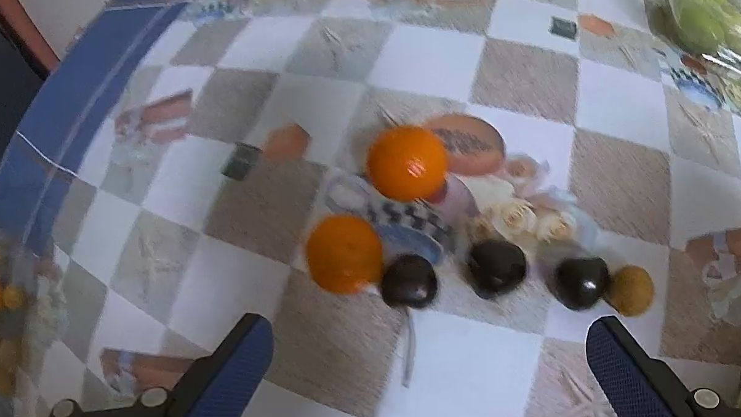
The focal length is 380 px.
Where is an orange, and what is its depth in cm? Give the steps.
Location: (407, 157)
Edge pixels: (366, 163), (447, 163)
Size in pixels = 447 - 366 = 81 px
Actual size ~ 3.9 cm
Depth = focal length * actual size / size in pixels = 380 * 3.9 / 81 = 18.3 cm
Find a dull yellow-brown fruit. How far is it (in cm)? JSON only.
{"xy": [633, 290], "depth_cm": 15.3}
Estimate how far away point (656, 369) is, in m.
0.074
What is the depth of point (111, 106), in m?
0.254
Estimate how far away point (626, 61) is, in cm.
23.4
